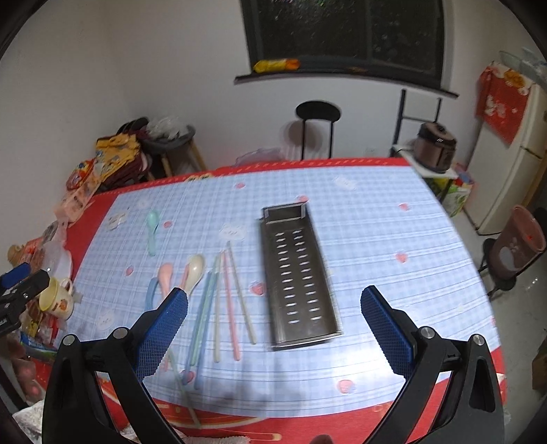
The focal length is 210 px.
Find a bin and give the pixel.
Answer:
(519, 241)

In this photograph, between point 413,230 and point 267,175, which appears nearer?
point 413,230

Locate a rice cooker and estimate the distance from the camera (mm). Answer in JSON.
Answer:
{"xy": [435, 145], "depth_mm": 938}

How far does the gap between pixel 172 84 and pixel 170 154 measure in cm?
50.5

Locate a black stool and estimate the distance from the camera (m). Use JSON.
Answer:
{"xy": [318, 111], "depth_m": 1.027}

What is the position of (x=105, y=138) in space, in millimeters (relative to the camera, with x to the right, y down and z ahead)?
(-932, -474, 845)

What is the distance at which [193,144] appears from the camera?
123.1cm

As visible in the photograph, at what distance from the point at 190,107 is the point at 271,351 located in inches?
53.29

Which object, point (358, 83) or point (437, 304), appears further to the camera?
point (358, 83)

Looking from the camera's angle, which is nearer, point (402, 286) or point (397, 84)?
point (402, 286)

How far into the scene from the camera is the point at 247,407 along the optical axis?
232 millimetres

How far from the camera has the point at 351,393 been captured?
231 millimetres

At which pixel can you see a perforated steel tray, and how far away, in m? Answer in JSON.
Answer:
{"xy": [300, 274], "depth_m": 0.390}

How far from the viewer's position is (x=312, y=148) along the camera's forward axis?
54.76 inches

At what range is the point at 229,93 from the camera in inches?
43.38

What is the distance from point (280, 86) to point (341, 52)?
486 millimetres

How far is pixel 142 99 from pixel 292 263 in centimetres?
139.9

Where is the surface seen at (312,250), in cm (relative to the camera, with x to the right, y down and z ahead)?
(7.7, 5.7, 42.2)

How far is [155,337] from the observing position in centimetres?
7.3

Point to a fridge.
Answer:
[517, 163]

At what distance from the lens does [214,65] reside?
3.148ft

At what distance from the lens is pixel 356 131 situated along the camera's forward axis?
1296 mm
